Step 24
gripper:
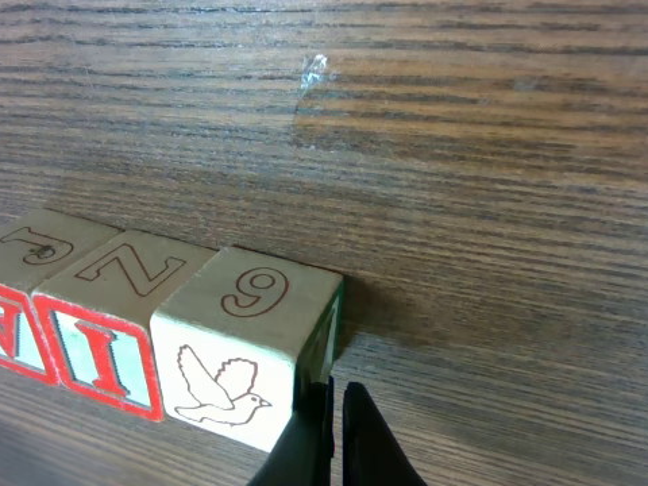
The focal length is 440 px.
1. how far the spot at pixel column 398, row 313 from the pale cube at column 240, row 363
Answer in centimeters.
Estimated: 3.8 cm.
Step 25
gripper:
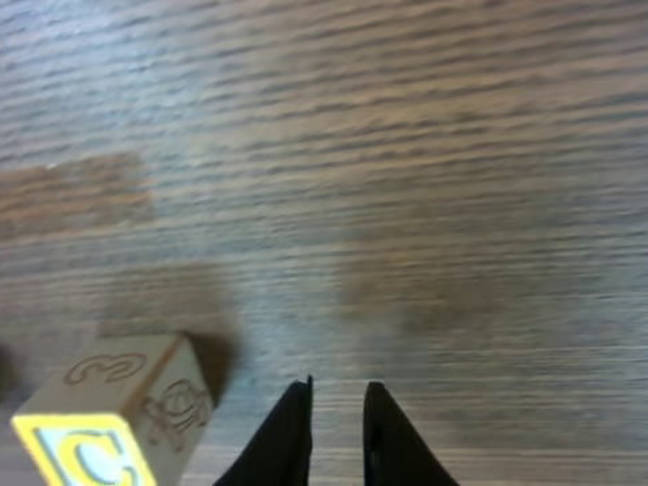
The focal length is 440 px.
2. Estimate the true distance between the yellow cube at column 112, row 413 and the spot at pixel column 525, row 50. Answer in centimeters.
Somewhere around 10.9 cm.
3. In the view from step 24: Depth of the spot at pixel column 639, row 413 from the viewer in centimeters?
I'd say 9.0 cm.
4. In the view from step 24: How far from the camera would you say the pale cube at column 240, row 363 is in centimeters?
8.0 cm, roughly.
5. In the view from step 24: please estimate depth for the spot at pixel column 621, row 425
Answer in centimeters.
Approximately 9.3 cm.
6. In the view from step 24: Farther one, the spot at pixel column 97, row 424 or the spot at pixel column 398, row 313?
I'd go with the spot at pixel column 97, row 424.
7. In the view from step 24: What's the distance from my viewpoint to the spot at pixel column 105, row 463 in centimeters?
It's about 18.8 cm away.
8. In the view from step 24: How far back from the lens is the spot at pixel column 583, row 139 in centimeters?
About 7.0 cm.
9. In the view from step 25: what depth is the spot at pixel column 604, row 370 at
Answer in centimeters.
It's roughly 10.1 cm from the lens.
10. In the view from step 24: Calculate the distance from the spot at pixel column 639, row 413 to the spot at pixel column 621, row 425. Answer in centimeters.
Around 0.5 cm, point to point.
